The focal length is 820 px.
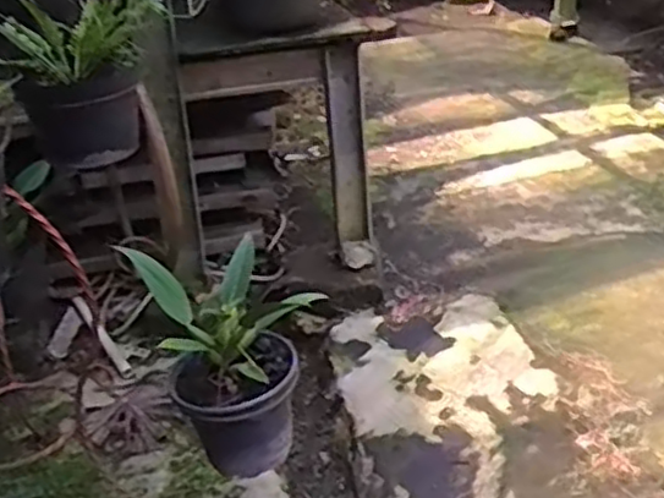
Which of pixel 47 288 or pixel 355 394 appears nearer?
pixel 355 394

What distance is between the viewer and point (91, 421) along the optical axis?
1484 millimetres

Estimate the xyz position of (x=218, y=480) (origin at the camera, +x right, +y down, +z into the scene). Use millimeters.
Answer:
(-181, 368, 1311)

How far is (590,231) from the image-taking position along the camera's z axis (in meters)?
1.929

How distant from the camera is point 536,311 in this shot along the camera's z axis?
165.3 centimetres

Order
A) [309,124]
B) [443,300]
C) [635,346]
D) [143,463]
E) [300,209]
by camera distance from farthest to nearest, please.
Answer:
[309,124] → [300,209] → [443,300] → [635,346] → [143,463]

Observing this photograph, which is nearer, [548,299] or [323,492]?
[323,492]

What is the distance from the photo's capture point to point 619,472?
127.0cm

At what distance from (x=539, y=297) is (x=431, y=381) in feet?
1.125

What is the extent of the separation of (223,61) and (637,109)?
5.439ft

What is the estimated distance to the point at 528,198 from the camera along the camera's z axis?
220.1cm

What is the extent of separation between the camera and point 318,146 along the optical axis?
8.469ft

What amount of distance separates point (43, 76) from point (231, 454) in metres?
0.537

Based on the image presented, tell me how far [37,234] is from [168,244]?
1.257 ft

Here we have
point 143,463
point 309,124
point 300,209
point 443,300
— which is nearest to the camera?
point 143,463

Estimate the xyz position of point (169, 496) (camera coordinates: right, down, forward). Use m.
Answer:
(-0.256, 0.389, 1.292)

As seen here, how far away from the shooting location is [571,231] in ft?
6.361

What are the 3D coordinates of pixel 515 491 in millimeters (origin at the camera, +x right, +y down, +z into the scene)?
(274, 362, 1244)

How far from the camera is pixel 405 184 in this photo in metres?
2.267

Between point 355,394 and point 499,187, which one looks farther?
point 499,187

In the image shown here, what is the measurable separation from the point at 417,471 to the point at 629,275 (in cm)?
72.4

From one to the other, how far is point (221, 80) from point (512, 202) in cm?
96.3

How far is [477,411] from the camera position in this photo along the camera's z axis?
1414 mm
